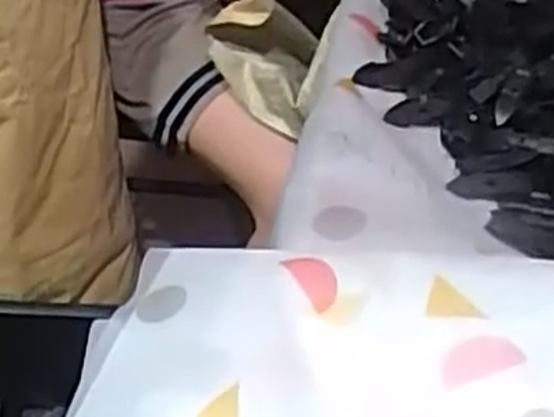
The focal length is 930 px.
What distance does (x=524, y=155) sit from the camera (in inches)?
23.21

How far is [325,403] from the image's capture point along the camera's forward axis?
0.435 meters

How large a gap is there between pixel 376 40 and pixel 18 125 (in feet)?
1.055

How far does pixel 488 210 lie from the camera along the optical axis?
0.586m

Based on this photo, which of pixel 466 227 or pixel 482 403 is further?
pixel 466 227

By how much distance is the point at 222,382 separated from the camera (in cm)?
43.8

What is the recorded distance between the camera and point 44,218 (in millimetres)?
868

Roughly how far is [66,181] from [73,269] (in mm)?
97

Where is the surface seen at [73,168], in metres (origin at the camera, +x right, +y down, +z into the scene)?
(-0.193, -0.038, 0.867)

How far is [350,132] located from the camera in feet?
2.109

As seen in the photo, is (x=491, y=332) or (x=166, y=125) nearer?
(x=491, y=332)

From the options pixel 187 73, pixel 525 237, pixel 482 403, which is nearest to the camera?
pixel 482 403

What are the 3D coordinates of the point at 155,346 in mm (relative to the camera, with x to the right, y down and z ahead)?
(-62, 69, 471)

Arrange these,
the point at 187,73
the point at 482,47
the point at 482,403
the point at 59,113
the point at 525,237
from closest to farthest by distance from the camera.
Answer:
the point at 482,403
the point at 525,237
the point at 482,47
the point at 59,113
the point at 187,73

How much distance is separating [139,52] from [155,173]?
24.3cm

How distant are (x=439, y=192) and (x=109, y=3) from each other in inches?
18.62

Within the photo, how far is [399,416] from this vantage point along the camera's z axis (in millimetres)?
435

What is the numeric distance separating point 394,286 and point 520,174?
158 millimetres

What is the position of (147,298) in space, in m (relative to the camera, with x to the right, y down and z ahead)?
(-0.070, 0.049, 0.503)

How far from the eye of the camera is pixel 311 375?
44.5cm

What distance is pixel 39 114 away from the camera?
807 mm

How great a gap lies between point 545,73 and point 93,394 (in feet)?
1.201

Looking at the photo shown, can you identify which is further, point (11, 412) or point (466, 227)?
point (11, 412)
